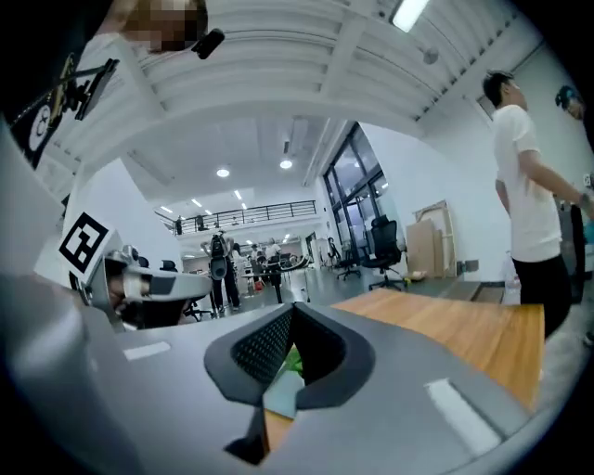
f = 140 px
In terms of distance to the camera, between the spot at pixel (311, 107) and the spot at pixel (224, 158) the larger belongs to the spot at pixel (224, 158).
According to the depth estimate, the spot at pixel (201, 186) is 19.7 feet from the camera.
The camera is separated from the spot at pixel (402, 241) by 9.3 feet.
